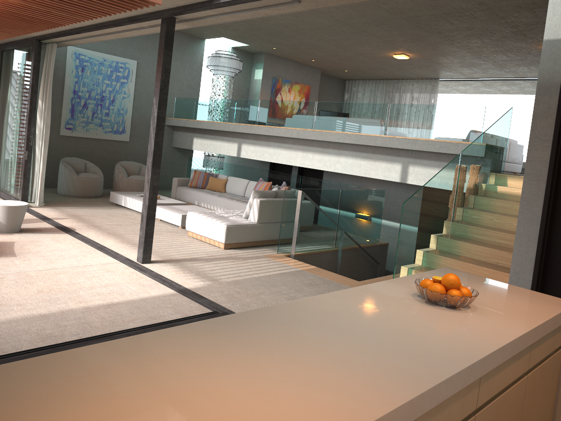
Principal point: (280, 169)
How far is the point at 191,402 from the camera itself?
1.30 metres

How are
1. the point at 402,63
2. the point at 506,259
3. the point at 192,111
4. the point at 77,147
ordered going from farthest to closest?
1. the point at 402,63
2. the point at 192,111
3. the point at 77,147
4. the point at 506,259

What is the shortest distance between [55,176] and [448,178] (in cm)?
892

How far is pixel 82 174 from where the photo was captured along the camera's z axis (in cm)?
1035

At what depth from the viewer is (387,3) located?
28.0 ft

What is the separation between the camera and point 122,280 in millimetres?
5159

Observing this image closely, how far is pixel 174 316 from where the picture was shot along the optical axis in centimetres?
433

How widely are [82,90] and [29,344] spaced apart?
8963mm

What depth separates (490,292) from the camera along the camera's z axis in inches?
111

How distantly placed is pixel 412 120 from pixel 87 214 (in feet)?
19.2

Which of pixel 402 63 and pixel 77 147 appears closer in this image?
pixel 77 147

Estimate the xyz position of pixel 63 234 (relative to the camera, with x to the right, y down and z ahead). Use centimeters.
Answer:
(-310, 92, 690)

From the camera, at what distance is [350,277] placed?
27.6 ft

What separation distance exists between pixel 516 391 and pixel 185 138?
37.3 feet

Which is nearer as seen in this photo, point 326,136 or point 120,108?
point 326,136

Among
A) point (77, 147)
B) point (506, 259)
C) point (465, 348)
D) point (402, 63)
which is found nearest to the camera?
point (465, 348)

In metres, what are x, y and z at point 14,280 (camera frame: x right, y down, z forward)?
(-2.61, 1.09, 4.75)

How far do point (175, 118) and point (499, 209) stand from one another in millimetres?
8976

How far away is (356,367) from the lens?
1627 millimetres

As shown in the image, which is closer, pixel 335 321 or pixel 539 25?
pixel 335 321

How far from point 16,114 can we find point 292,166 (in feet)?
20.7

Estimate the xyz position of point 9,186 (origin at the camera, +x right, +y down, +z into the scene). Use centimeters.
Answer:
(-501, 30, 894)

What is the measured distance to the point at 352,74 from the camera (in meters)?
16.9
